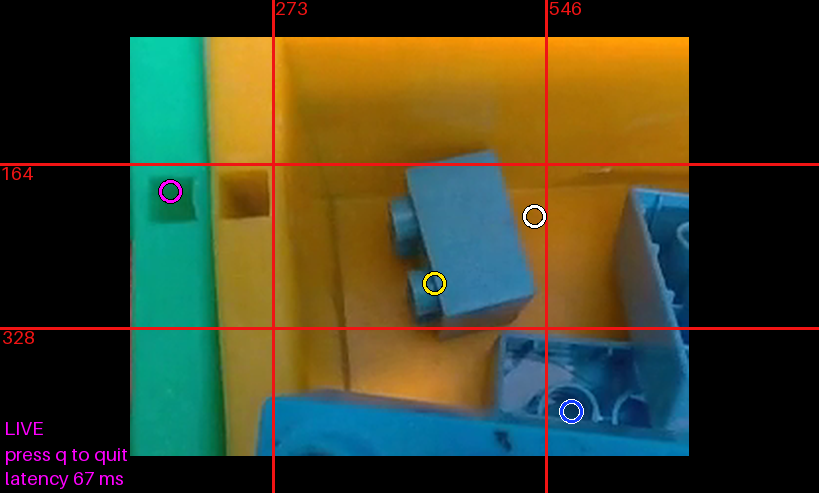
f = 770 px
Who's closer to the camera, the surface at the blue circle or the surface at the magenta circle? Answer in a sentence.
Checking the surface at the blue circle against the surface at the magenta circle, the one with less depth is the surface at the magenta circle.
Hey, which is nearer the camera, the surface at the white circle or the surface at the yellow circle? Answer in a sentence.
From the camera's viewpoint, the closer of the surface at the white circle and the surface at the yellow circle is the surface at the yellow circle.
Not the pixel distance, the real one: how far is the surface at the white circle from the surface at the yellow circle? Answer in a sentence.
Measured in 3D, the distance from the surface at the white circle to the surface at the yellow circle is 4.1 cm.
